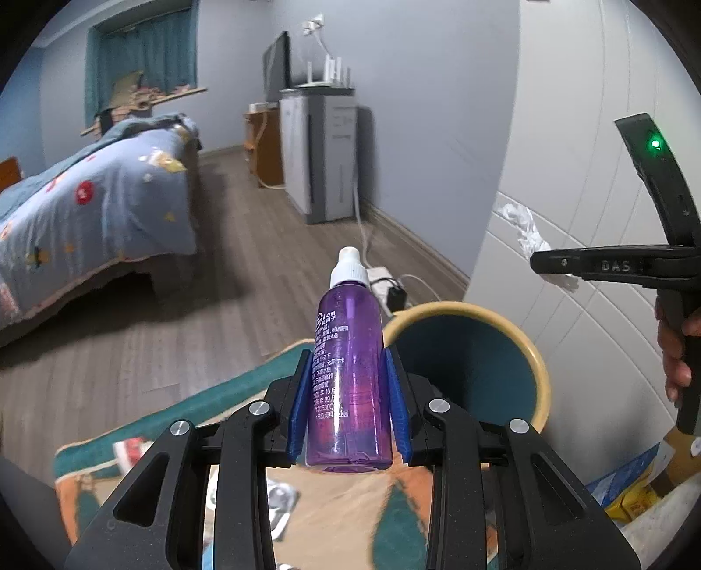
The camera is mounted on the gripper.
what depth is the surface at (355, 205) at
From the viewpoint of this photo, the surface at (355, 205) is 118.8 centimeters away.
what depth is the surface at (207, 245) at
From the viewpoint of this photo, the surface at (207, 245) is 103.0 centimeters away.
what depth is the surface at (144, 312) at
From the viewpoint of this photo, the surface at (144, 312) is 71.5 centimeters away.
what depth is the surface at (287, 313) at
From the viewpoint of this photo, the surface at (287, 313) is 75.3 centimeters away.
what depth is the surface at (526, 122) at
From the viewpoint of this photo, the surface at (526, 122) is 32.0 centimeters away.
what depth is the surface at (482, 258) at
From the viewpoint of this photo, the surface at (482, 258) is 52.9 centimeters away.
